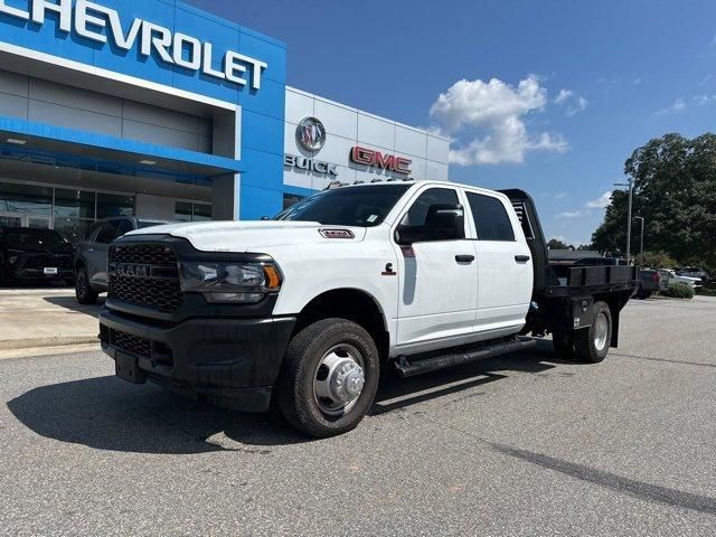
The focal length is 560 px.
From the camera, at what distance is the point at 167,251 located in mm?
3781

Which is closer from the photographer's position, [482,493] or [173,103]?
[482,493]

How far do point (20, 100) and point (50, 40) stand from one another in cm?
217

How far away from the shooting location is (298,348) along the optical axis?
3793mm

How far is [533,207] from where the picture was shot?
6.96 meters

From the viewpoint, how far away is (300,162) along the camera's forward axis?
22484mm

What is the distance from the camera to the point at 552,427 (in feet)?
15.2

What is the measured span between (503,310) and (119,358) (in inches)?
146

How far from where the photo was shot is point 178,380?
3648 mm

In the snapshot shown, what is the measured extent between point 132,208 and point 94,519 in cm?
2221

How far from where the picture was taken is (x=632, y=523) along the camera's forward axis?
300 centimetres

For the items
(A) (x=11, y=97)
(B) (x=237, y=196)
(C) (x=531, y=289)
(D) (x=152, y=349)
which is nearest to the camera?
(D) (x=152, y=349)

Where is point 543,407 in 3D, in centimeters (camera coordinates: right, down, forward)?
(175, 131, 527)

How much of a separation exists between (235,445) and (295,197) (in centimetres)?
1948

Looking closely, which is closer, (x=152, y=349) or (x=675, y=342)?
(x=152, y=349)

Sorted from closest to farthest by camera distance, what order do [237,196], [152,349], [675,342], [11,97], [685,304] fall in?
[152,349]
[675,342]
[11,97]
[237,196]
[685,304]

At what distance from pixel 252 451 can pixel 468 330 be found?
8.12 feet

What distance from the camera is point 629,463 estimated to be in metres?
3.87

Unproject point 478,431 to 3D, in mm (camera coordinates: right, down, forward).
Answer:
(957, 1296, 4449)

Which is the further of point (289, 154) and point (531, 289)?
point (289, 154)

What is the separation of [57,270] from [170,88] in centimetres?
679

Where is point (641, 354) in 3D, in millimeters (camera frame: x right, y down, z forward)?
(4424, 1335, 8719)

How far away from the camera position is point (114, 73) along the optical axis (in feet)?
54.4
